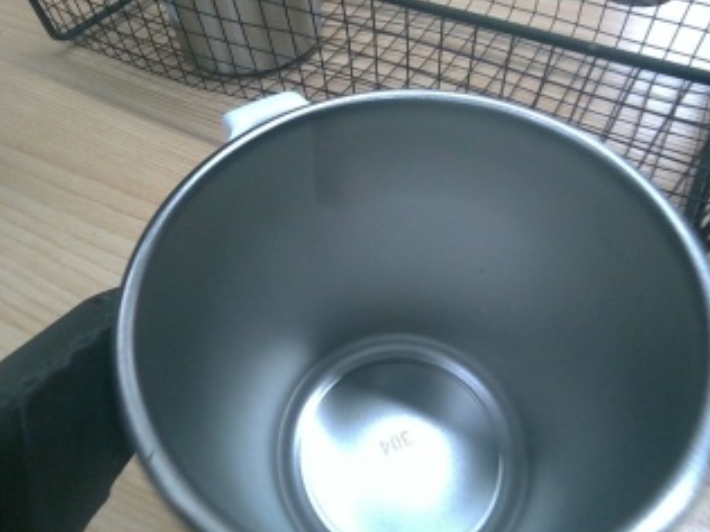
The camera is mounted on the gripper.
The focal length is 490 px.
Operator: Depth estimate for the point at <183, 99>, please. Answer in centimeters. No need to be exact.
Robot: 27 cm, roughly.
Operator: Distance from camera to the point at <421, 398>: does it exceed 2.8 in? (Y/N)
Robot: Y
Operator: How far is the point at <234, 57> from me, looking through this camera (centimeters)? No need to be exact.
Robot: 27 cm.
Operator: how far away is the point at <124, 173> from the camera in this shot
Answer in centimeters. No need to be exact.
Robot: Close to 24 cm.
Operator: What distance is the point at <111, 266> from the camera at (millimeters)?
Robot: Approximately 208 mm.
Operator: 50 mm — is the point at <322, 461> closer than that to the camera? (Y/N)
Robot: N
